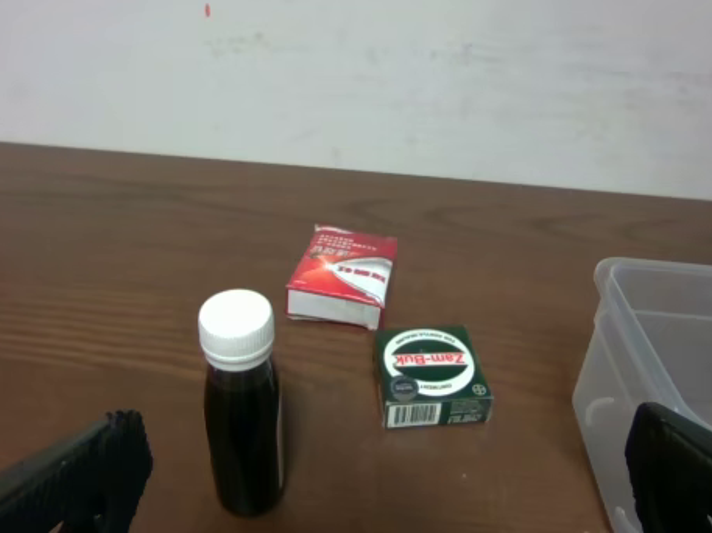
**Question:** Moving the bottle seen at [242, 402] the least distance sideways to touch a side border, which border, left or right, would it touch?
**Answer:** Left.

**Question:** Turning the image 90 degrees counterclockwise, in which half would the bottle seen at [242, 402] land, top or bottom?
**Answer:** Bottom.

